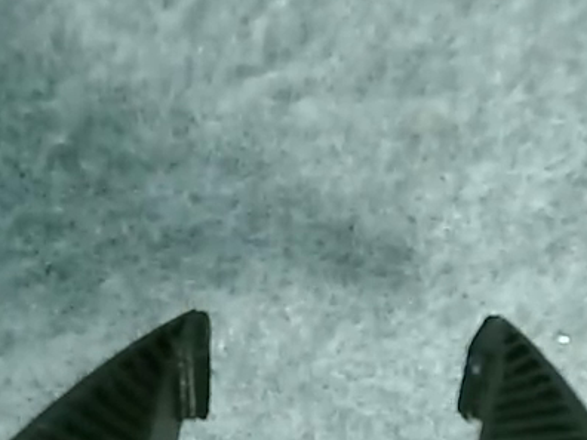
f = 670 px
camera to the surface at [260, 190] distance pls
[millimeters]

131 mm

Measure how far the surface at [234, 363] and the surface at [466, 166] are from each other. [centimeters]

6.2 cm

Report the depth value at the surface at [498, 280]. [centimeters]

13.8 cm

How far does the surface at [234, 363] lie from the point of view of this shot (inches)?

5.5 in

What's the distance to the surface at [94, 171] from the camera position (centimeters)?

12.8 cm

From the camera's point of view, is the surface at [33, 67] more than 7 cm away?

yes

